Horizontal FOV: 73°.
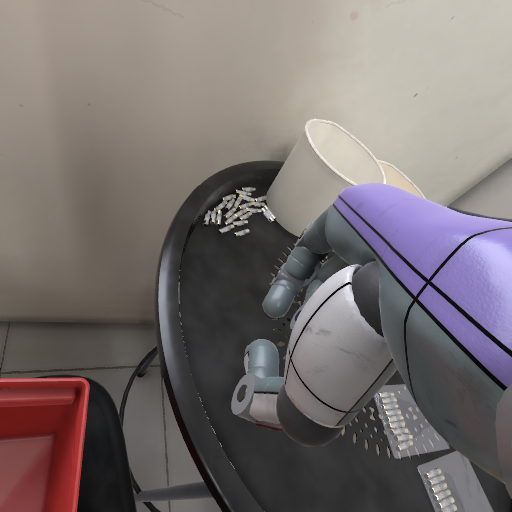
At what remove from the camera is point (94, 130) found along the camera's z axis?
0.39 m

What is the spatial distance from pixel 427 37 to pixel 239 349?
39.3cm

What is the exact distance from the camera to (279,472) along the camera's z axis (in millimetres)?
240

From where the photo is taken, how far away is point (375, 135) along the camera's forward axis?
0.49 meters

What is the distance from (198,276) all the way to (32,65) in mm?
256

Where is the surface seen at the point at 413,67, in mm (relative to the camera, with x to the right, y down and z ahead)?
(188, -225, 411)

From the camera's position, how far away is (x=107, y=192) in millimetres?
472

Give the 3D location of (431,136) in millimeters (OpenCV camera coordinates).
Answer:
(262, -178, 513)

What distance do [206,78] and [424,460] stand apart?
433 millimetres

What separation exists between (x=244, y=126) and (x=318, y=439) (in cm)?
39.4

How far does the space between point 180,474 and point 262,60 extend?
29.54 inches

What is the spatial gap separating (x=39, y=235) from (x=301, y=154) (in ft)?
1.35

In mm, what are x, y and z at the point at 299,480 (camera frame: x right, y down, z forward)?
(31, 159, 244)

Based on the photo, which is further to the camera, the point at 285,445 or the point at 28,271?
the point at 28,271

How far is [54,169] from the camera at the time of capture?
0.42 meters

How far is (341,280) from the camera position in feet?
0.30

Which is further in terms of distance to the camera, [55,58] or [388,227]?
[55,58]

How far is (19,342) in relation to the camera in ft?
2.26

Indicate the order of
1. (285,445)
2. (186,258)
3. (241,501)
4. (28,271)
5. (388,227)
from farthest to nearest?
(28,271)
(186,258)
(285,445)
(241,501)
(388,227)

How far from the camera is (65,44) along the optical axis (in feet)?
1.04

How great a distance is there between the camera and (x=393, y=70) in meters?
0.41

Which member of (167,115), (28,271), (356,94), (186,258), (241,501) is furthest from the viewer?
(28,271)
